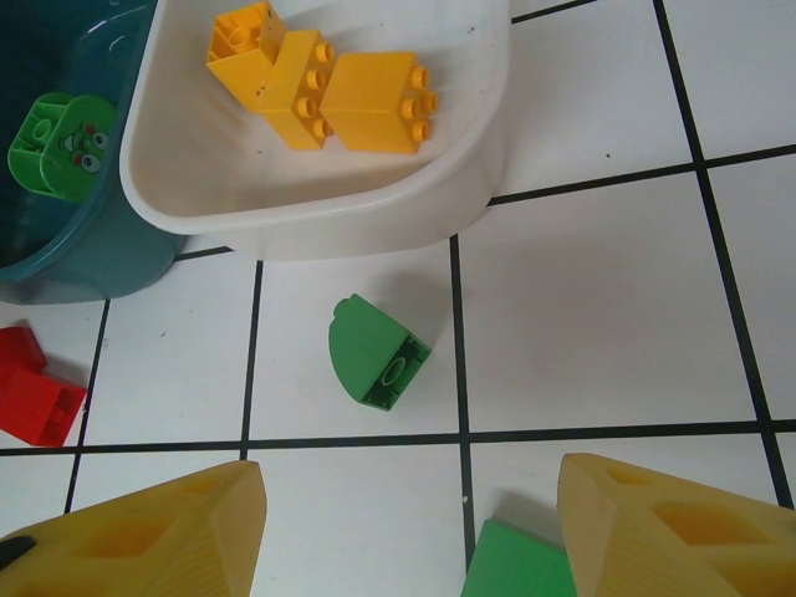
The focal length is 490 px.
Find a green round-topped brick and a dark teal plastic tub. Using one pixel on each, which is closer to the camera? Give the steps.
Green round-topped brick: pixel (378, 352), depth ≈ 17.7 cm
Dark teal plastic tub: pixel (86, 269), depth ≈ 22.3 cm
Depths: 17.7 < 22.3
Closer: green round-topped brick
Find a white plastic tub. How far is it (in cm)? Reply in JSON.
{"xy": [372, 224], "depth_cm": 17.9}
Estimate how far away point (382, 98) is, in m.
0.210
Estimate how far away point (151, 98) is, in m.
0.218
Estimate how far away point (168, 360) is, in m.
0.248
